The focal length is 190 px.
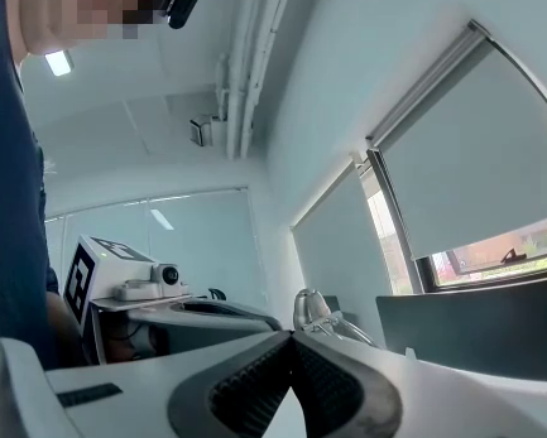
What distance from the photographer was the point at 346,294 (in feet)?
3.850

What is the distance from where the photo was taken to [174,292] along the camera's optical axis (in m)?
0.165

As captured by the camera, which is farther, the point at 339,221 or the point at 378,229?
the point at 339,221

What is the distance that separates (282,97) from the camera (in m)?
1.710

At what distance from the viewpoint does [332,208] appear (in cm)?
130.7

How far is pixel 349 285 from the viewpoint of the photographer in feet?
3.753

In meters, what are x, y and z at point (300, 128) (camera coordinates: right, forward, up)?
(0.196, 1.445, 0.723)

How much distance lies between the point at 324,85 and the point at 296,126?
18.86 inches

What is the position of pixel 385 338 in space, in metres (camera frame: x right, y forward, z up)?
(0.445, 0.591, -0.477)

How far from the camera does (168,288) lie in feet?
0.528

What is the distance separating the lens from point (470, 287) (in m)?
0.508

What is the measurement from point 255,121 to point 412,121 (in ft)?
6.354

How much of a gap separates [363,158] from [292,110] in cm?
82.3

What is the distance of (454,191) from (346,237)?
27.84 inches

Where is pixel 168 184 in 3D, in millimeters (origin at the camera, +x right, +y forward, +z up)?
(-1233, 2148, 416)

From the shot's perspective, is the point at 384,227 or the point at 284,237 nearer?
the point at 384,227

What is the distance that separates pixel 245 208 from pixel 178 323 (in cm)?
215.2

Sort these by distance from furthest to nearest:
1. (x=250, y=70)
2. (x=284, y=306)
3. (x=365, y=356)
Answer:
(x=284, y=306) → (x=250, y=70) → (x=365, y=356)

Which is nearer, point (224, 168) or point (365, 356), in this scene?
point (365, 356)

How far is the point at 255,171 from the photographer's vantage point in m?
2.388

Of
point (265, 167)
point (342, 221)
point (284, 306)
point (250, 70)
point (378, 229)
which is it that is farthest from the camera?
point (265, 167)

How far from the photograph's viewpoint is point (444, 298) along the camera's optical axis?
14.56 inches

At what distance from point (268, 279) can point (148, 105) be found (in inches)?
99.20
